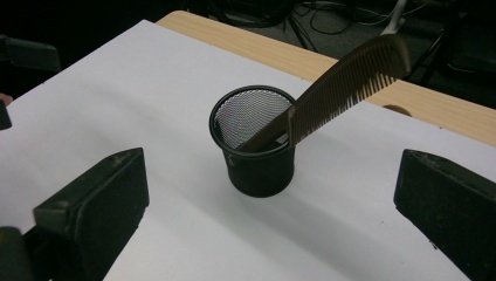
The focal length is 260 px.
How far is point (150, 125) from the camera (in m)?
0.38
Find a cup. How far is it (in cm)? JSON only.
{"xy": [261, 171], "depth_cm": 25.1}
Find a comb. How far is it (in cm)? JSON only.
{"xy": [371, 67], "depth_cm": 16.7}
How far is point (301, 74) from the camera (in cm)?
44.8
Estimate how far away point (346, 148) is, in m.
0.33
